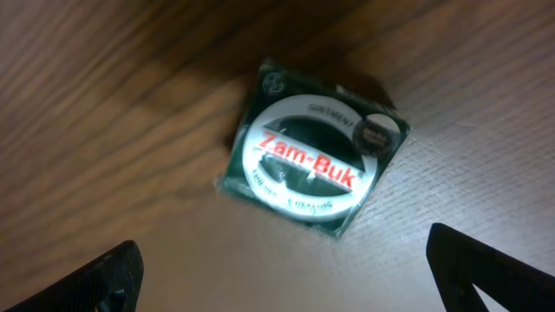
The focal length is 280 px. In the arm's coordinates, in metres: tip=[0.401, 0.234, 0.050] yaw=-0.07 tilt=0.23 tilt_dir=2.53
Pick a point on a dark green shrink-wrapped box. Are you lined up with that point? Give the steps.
Dark green shrink-wrapped box: pixel (321, 137)
Where the gripper would land: (289, 211)
Error right in the image ≈ 0.012 m
Error up in the image ≈ 0.034 m
Image right, in the arm's axes = (cos(yaw), sin(yaw)) = (cos(-0.07), sin(-0.07)) = (0.998, -0.070)
Image up, in the arm's axes = (-sin(yaw), cos(yaw)) = (0.070, 0.998)
Move = error right × image right + error up × image up = 0.012 × (0.998, -0.070) + 0.034 × (0.070, 0.998) = (0.014, 0.033) m
New position = tip + move = (0.401, 0.234) + (0.014, 0.033) = (0.415, 0.267) m
Length of the move = √(0.014² + 0.033²) = 0.036 m
Lined up (within 0.02 m)? 0.036 ≥ 0.02, so no
